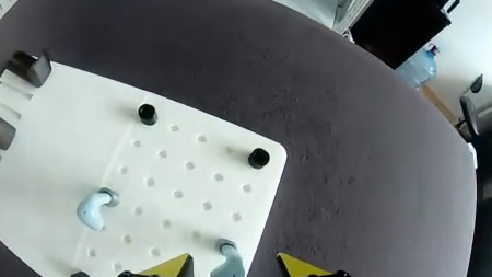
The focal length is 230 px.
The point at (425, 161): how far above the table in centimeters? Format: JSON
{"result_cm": 0.0}

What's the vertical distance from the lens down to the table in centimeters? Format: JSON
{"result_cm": 15.6}

